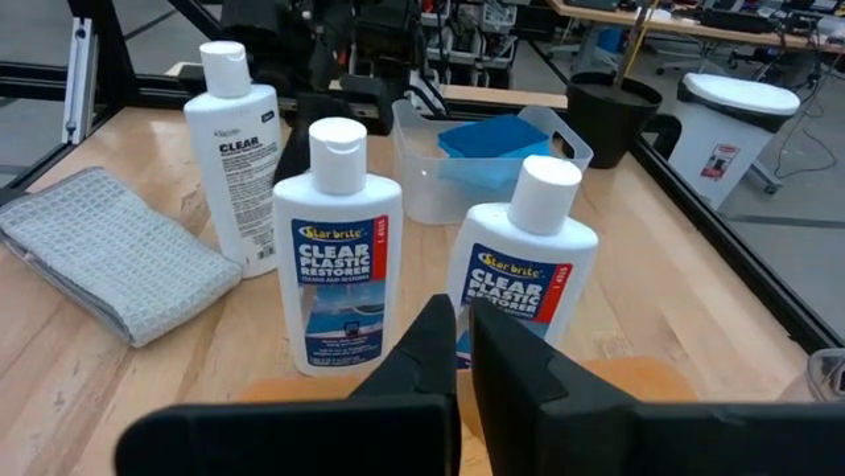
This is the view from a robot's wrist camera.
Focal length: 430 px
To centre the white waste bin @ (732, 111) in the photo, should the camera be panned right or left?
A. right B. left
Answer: A
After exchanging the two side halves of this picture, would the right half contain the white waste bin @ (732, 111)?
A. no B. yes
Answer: A
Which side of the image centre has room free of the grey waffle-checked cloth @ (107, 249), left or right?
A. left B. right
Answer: B
